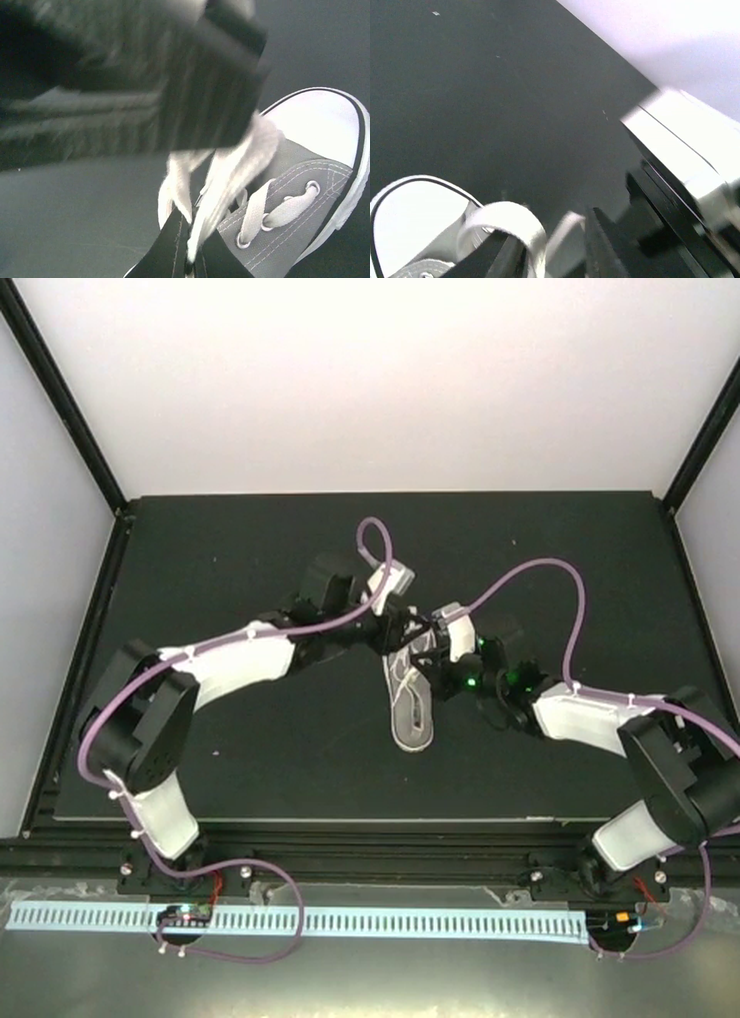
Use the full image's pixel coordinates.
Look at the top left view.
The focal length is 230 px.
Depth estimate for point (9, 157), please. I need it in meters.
Seen from the camera, point (9, 157) lies at a depth of 0.047 meters.
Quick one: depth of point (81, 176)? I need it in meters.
From where the picture was taken, point (81, 176) is about 0.281 meters away.
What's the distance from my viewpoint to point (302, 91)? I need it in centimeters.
From where the picture was taken, point (302, 91) is about 16.9 centimeters away.
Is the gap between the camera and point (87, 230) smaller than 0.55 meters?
yes
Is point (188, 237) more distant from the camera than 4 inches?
no
